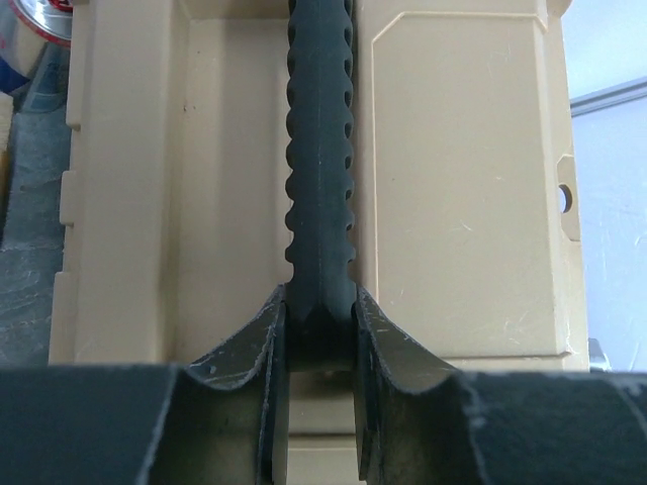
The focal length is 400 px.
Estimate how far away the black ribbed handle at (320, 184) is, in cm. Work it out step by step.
True span ~ 2.1 cm
Opposite edges: (286, 184), (352, 184)
Span in the image = 352 - 286 = 66 px
Distance = focal length * true span / span in the image = 400 * 2.1 / 66 = 12.7 cm
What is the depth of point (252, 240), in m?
0.175
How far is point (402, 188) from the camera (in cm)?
17.1
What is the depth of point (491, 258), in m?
0.166
